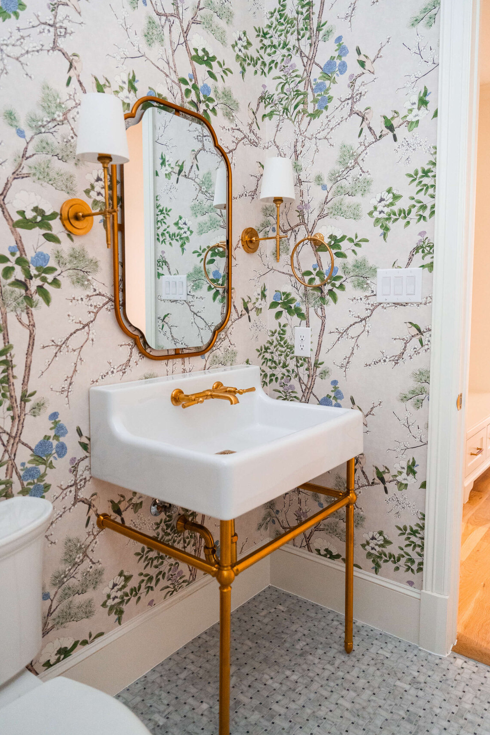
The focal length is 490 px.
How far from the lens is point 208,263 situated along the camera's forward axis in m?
1.72

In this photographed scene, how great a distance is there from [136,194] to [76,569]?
1099mm

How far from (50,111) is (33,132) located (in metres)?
0.08

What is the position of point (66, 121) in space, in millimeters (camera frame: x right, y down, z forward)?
(-461, -637, 1250)

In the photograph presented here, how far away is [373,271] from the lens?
5.57 ft

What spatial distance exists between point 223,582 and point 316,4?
1932 millimetres

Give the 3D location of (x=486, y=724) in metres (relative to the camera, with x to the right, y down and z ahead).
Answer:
(0.67, 0.99, 1.36)

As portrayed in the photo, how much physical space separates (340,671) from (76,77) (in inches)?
75.6

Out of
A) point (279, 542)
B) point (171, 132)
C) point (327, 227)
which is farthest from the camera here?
point (327, 227)

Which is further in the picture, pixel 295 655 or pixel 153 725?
pixel 295 655

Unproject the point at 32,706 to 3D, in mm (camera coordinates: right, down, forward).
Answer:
(-401, 639, 925)

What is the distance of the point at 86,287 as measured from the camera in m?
1.34

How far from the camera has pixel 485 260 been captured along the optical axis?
339 cm

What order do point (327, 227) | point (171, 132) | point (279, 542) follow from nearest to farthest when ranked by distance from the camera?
1. point (279, 542)
2. point (171, 132)
3. point (327, 227)

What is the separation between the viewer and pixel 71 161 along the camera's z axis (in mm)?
1275

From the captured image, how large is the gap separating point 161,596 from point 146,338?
2.84ft

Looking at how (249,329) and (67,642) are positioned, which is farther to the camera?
(249,329)

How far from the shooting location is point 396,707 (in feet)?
4.69

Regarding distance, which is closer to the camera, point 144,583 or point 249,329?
point 144,583

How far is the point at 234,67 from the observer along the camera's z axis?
177 cm

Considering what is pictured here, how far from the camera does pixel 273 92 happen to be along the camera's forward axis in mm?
1900

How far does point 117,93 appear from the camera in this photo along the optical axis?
54.3 inches

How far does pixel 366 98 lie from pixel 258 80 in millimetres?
481
